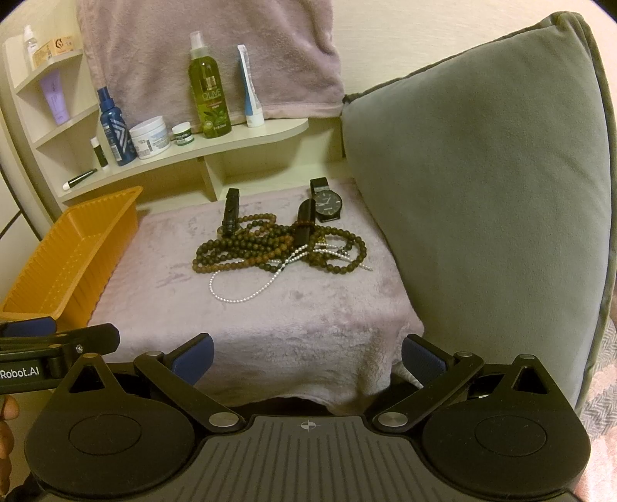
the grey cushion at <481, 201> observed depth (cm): 21.9
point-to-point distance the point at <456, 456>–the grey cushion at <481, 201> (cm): 23.9
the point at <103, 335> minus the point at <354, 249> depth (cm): -20.5
